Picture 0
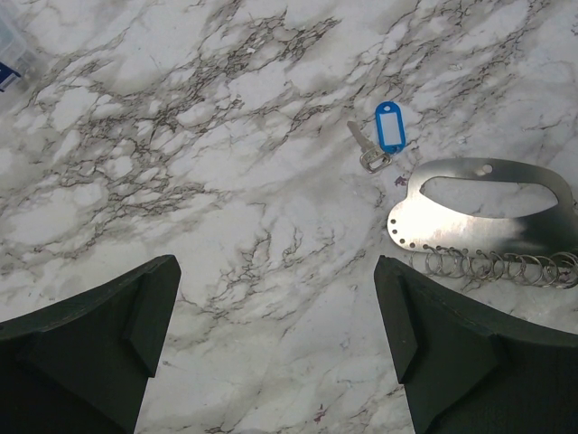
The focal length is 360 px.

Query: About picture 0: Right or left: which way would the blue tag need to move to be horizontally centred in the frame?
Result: left
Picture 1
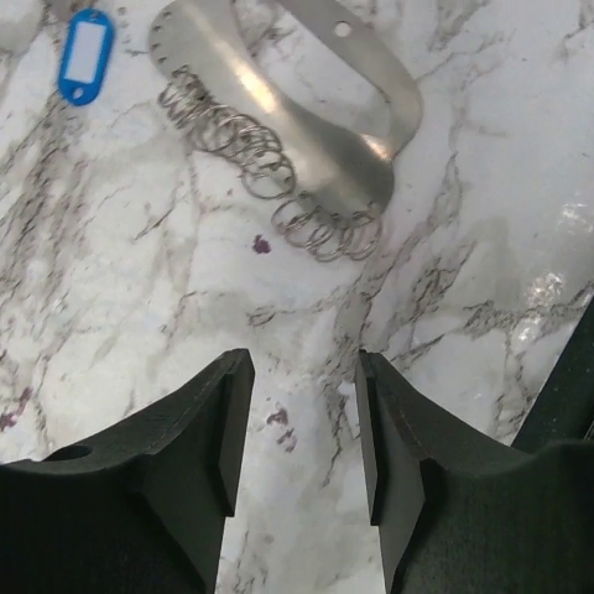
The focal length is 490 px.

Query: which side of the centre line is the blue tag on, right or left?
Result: left
